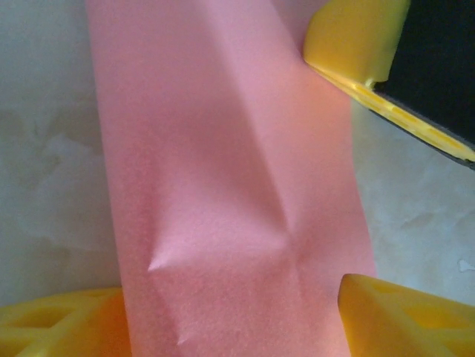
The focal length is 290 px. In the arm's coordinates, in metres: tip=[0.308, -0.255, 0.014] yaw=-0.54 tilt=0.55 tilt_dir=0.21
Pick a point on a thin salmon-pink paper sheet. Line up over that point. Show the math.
Thin salmon-pink paper sheet: at (240, 224)
Going straight down, the gripper lands at: (230, 283)
Gap right in the picture ≈ 0.003 m
Gap up in the picture ≈ 0.020 m
Picture right, in the arm's axes = (cos(yaw), sin(yaw)) = (cos(-0.54), sin(-0.54)) = (0.858, -0.514)
Picture up, in the arm's axes = (-sin(yaw), cos(yaw)) = (0.514, 0.858)
Move = gap right × picture right + gap up × picture up = 0.003 × (0.858, -0.514) + 0.020 × (0.514, 0.858) = (0.013, 0.016) m
Target = tip + move = (0.308, -0.255) + (0.013, 0.016) = (0.321, -0.239) m
Distance to move = √(0.013² + 0.016²) = 0.021 m
Lined up before the move (within 0.02 m)? 0.021 ≥ 0.02, so no
